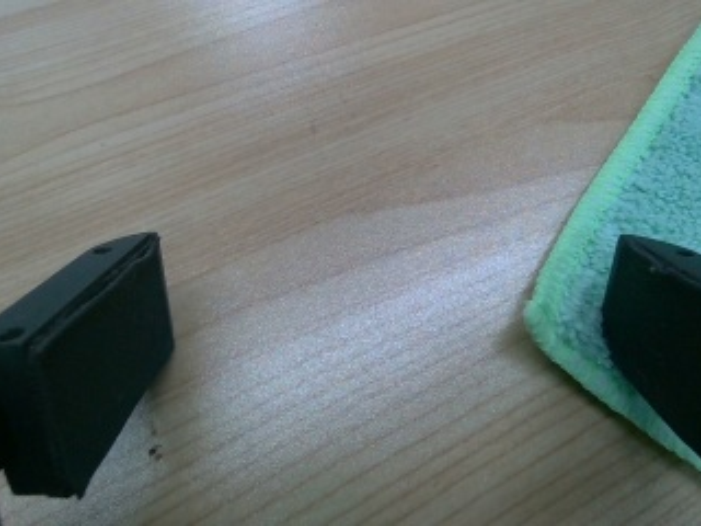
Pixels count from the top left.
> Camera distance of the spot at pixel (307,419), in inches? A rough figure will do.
The depth is 4 inches.
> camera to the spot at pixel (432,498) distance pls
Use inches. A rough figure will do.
3 inches or so.
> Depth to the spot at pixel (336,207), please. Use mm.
About 111 millimeters from the camera.
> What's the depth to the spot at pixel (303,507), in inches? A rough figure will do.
It's 3 inches away.
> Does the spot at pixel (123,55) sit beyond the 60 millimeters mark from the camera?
Yes.
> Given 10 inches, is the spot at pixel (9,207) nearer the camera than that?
Yes.
